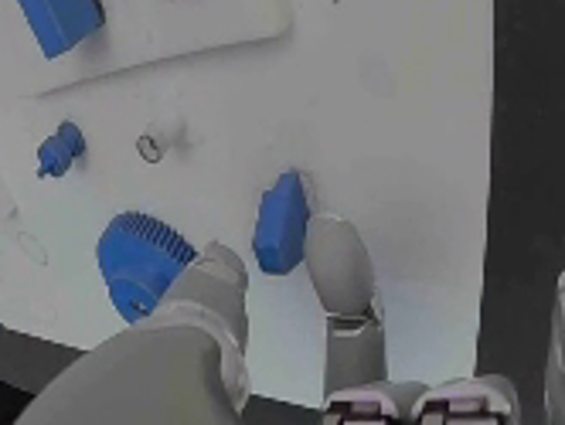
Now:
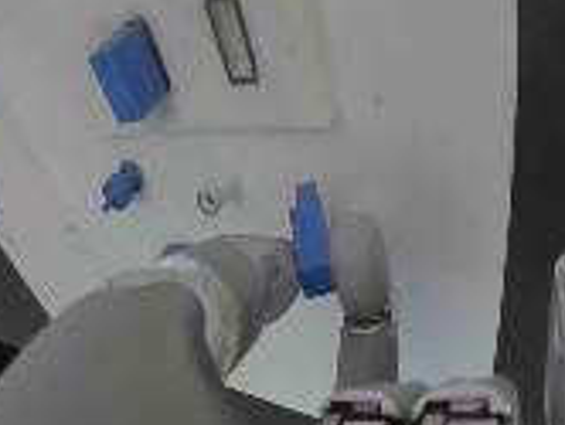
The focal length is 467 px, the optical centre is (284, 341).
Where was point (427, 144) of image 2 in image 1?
[393, 45]
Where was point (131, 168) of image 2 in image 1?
[69, 130]
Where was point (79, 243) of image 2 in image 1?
[23, 230]
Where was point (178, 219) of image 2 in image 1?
[122, 181]
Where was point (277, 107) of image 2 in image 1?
[222, 18]
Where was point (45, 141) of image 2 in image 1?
out of view
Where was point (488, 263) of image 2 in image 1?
[469, 185]
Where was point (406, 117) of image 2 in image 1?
[368, 15]
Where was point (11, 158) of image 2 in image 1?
out of view
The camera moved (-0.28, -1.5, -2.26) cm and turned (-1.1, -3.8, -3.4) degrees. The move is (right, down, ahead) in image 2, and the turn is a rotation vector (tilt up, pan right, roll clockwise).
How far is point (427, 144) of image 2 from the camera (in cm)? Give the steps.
Same point in image 1: (393, 45)
Lens distortion: too large to triangulate
Depth ≈ 12.9 cm
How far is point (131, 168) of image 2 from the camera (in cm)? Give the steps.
Same point in image 1: (69, 130)
Lens distortion: too large to triangulate
Depth ≈ 19.5 cm
